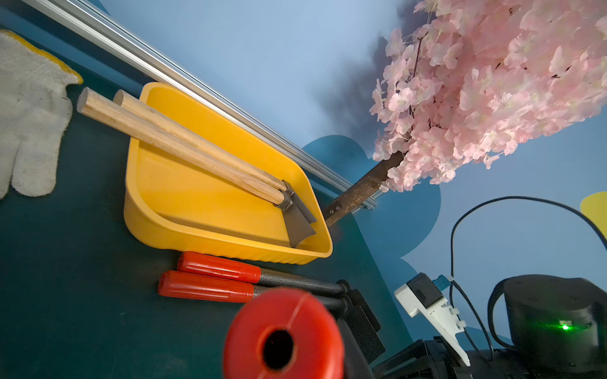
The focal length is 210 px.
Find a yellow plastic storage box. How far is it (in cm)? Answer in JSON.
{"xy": [186, 211], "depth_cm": 30.3}
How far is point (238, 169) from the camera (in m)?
0.342
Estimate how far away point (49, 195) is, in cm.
20.5
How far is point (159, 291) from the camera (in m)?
0.223
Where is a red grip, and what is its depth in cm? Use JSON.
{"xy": [199, 263], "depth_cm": 25.6}
